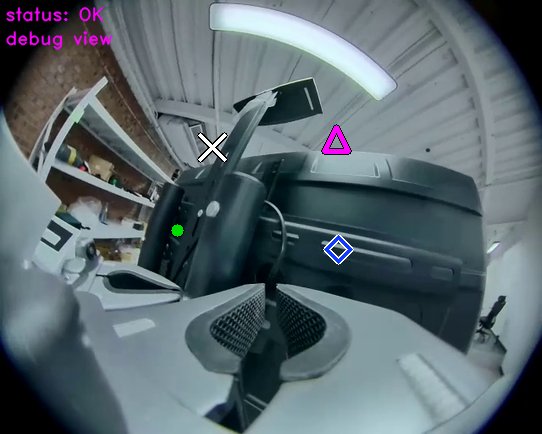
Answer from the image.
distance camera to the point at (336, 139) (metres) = 1.4
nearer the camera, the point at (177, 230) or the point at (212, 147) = point at (177, 230)
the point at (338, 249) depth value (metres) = 0.1
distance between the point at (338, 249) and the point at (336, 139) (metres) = 1.9
